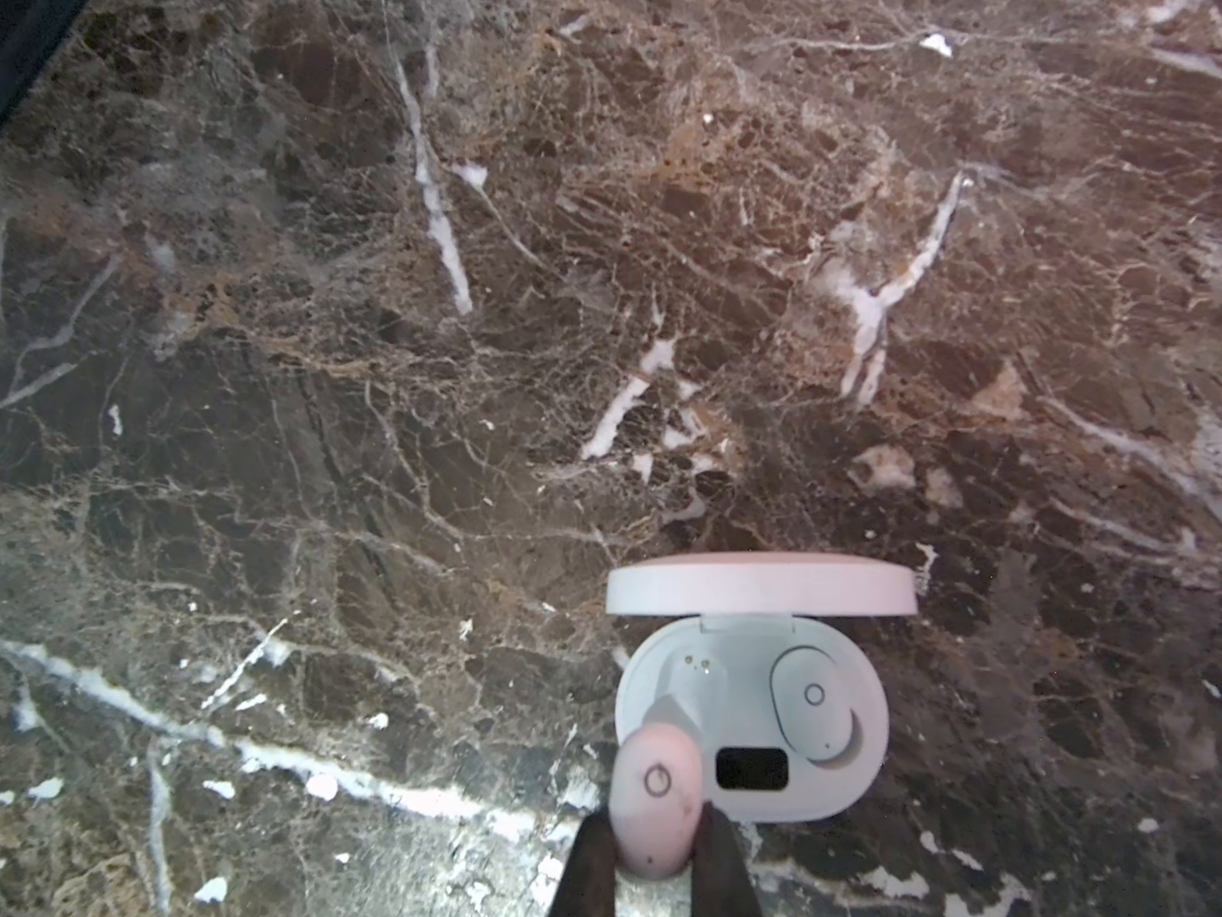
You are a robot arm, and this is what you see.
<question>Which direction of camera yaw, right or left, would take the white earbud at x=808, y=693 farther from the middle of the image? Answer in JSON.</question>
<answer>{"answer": "left"}</answer>
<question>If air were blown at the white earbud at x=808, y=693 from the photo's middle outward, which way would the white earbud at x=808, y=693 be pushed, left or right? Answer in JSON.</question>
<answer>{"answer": "right"}</answer>
